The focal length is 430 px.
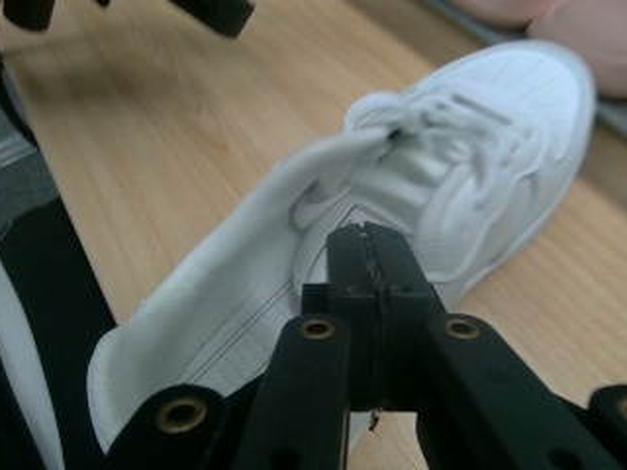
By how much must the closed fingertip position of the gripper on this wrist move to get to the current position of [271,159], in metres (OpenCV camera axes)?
(-0.038, -0.053, 0.154)

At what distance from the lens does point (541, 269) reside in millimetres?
216

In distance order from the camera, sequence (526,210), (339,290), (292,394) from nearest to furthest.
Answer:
(292,394)
(339,290)
(526,210)

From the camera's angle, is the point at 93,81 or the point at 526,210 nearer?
the point at 526,210

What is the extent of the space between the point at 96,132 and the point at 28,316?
13.1cm

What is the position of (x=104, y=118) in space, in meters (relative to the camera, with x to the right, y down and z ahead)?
(-0.143, -0.080, 0.296)

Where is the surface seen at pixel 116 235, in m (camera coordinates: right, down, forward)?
(-0.112, 0.001, 0.246)

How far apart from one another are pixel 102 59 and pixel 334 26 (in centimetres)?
17.9

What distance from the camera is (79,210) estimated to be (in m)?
0.257

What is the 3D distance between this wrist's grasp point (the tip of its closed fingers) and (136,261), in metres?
0.166

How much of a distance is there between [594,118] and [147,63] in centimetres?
31.3

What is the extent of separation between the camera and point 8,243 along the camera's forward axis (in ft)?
1.077

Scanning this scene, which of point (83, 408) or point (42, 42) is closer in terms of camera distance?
point (83, 408)

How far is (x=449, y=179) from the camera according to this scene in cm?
16.2

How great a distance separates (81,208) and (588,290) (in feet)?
0.934

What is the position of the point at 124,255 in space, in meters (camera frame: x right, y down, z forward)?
(-0.104, 0.011, 0.239)

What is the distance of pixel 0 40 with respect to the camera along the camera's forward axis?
1.153ft

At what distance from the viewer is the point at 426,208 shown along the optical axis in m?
0.160

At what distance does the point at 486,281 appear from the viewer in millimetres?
215

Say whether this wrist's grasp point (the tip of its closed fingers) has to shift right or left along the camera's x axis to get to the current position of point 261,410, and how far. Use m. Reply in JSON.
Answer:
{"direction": "left", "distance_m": 0.019}

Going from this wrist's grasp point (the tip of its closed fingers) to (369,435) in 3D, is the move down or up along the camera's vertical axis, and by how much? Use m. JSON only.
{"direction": "down", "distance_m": 0.081}

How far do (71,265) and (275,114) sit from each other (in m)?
0.176

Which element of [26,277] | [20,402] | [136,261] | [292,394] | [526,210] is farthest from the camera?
[26,277]

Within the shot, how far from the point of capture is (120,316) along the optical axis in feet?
0.725

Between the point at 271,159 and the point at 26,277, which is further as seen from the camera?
the point at 26,277

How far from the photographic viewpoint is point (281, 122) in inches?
11.09

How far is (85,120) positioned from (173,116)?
0.202 ft
